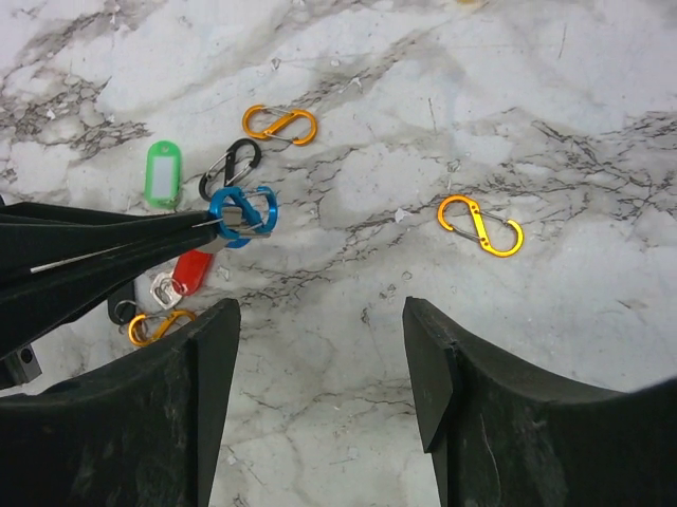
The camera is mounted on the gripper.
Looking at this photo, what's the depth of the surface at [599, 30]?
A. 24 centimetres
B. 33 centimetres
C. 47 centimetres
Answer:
A.
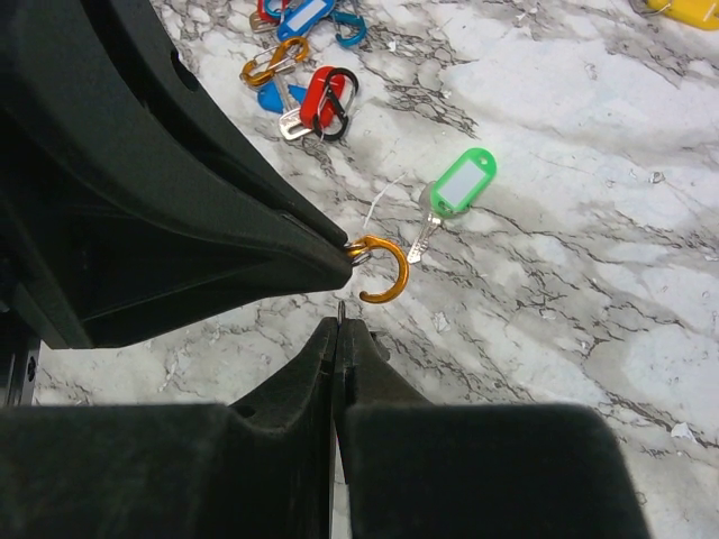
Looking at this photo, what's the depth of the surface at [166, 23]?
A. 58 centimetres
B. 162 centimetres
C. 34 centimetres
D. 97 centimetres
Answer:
C.
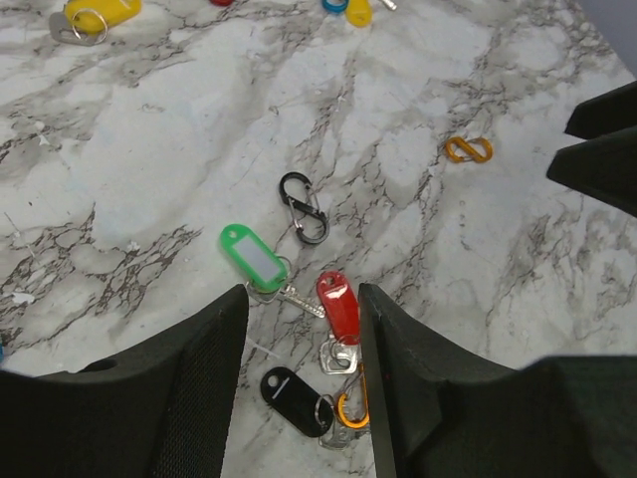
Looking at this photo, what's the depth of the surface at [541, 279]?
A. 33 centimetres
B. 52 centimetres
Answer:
A.
